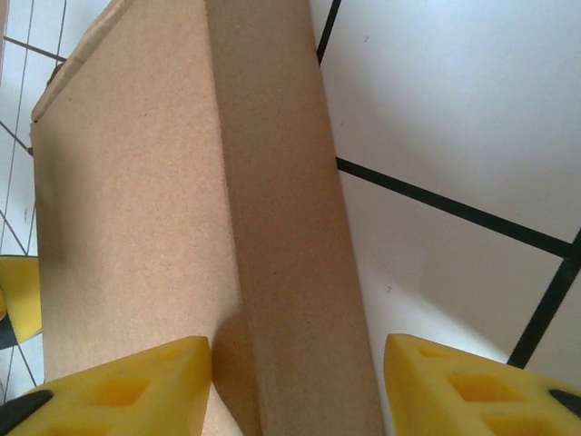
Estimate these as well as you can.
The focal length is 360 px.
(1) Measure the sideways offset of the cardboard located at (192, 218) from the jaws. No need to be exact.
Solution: My estimate is 29 mm to the left.
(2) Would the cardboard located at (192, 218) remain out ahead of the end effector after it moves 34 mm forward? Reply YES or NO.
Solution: NO.
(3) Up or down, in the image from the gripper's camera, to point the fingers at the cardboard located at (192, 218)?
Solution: Camera frame says up.
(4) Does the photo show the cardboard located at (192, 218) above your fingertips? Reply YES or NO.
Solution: YES.
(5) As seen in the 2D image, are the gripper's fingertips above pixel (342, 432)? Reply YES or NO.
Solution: YES.
